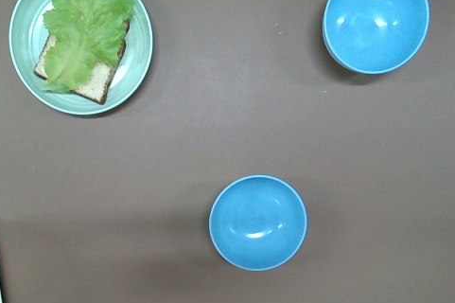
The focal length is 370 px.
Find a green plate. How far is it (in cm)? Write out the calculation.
Position in the image: (29, 32)
Edges: (9, 40), (152, 40)
Span in the image = 152 - 9 = 143 px
True span: about 19.8 cm
Distance from the camera = focal length * true span / span in the image = 370 * 19.8 / 143 = 51.2 cm
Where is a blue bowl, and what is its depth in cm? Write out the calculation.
Position in the image: (376, 20)
Edges: (323, 18), (428, 18)
Span in the image = 428 - 323 = 105 px
True span: about 13.1 cm
Distance from the camera = focal length * true span / span in the image = 370 * 13.1 / 105 = 46.2 cm
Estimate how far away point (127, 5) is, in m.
0.496
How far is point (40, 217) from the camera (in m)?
0.561
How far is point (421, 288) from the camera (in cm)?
56.4
